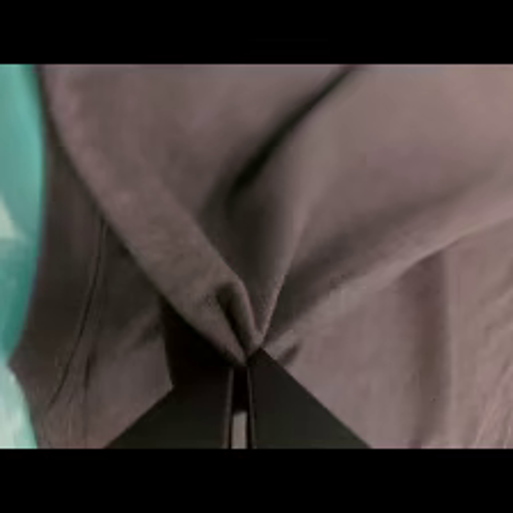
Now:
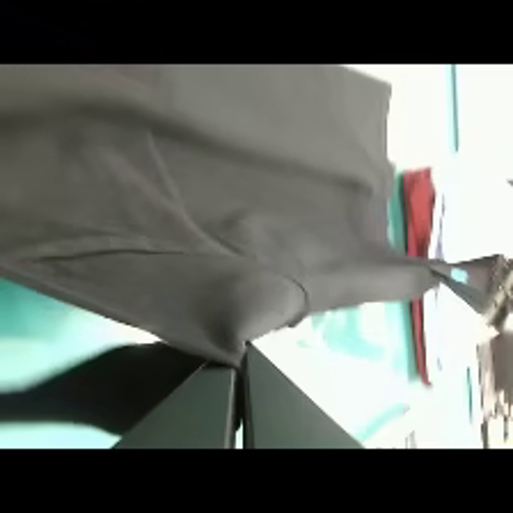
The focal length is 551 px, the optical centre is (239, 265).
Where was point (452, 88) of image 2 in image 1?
out of view
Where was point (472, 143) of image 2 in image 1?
out of view
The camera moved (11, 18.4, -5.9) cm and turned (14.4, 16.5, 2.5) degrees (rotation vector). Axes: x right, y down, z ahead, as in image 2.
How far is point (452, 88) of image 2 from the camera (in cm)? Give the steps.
Same point in image 1: out of view, so can't triangulate
Estimated depth ≈ 96.5 cm
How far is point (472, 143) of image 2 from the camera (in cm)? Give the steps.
Same point in image 1: out of view, so can't triangulate
Estimated depth ≈ 105.0 cm
